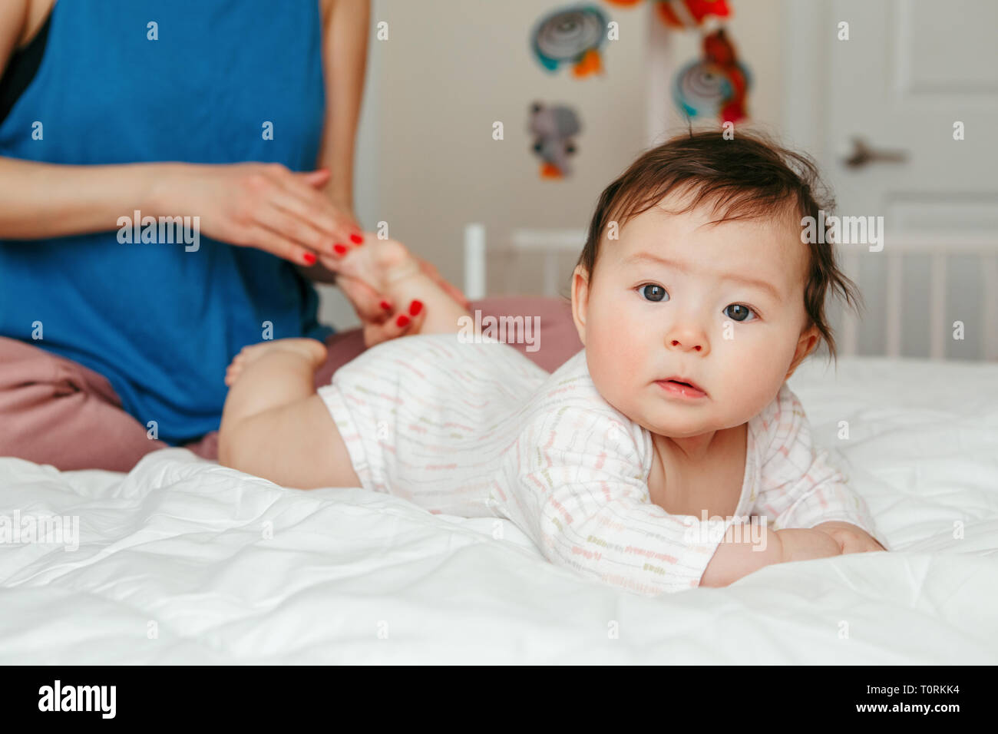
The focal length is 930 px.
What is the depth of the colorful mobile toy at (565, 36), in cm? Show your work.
Edge pixels: (530, 39), (607, 39)
Actual size ≈ 17.8 cm
Size in pixels = 607 - 530 = 77 px
Depth = focal length · actual size / size in pixels = 930 · 17.8 / 77 = 215.0 cm
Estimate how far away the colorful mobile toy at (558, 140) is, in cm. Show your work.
Edge pixels: (554, 104), (554, 179)
Actual size ≈ 19.3 cm
Size in pixels = 179 - 104 = 75 px
Depth = focal length · actual size / size in pixels = 930 · 19.3 / 75 = 239.3 cm
